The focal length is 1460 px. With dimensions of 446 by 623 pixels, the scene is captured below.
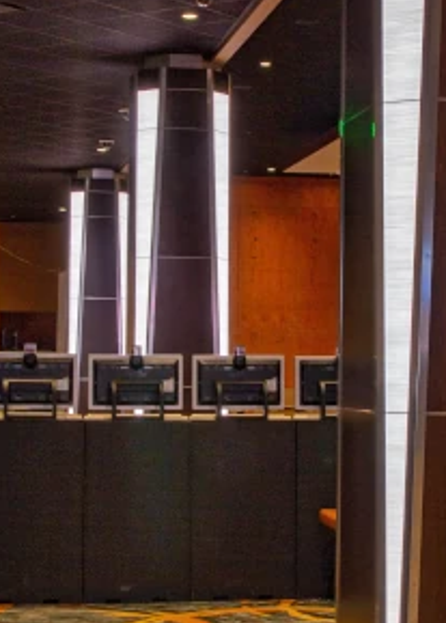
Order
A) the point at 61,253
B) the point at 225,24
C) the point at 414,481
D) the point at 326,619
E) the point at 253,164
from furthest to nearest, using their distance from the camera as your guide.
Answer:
1. the point at 61,253
2. the point at 253,164
3. the point at 225,24
4. the point at 326,619
5. the point at 414,481

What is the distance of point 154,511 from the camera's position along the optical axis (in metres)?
8.70

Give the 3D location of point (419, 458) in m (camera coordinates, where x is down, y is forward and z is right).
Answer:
(0.50, 5.01, 0.67)

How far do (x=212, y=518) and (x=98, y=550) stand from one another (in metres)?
0.69

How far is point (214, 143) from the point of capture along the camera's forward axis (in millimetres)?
12950

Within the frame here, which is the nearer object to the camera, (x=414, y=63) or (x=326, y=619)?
(x=414, y=63)

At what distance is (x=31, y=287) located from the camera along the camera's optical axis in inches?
1166

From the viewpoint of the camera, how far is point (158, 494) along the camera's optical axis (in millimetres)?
8696

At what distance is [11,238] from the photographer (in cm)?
2930

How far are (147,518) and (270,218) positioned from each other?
1354 cm

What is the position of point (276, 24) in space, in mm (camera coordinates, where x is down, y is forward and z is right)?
(-2345, 11842, 440)

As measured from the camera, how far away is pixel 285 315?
21962mm

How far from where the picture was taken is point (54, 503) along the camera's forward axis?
28.3ft

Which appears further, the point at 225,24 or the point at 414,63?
the point at 225,24

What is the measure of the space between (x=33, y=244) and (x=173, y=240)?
55.7ft

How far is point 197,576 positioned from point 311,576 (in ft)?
2.23

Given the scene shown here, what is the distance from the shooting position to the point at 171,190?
12.8m

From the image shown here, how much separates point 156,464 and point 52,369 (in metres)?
0.93

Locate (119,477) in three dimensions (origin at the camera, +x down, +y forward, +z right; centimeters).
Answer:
(97, 866, -60)

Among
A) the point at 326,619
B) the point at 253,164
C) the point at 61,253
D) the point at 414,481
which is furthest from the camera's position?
the point at 61,253

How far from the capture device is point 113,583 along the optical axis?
864 centimetres

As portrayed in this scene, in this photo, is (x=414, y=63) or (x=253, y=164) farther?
(x=253, y=164)

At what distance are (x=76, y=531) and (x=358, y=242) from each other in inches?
152
